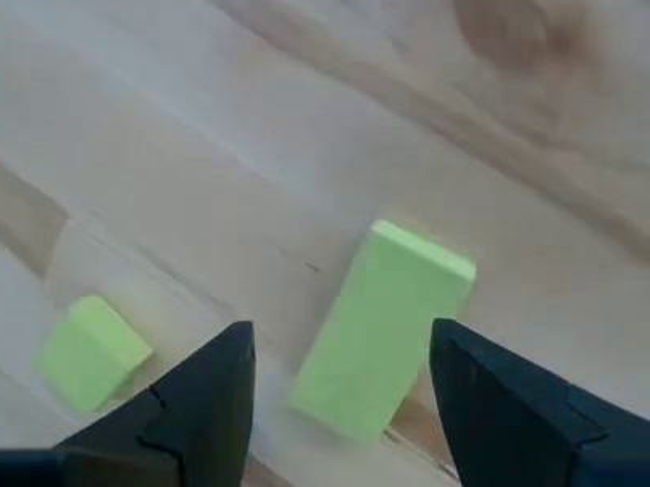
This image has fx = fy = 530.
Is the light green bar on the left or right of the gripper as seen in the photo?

Should be right.

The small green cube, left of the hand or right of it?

My answer: left.

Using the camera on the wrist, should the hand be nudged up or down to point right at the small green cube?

Shift down, then it points at the small green cube.

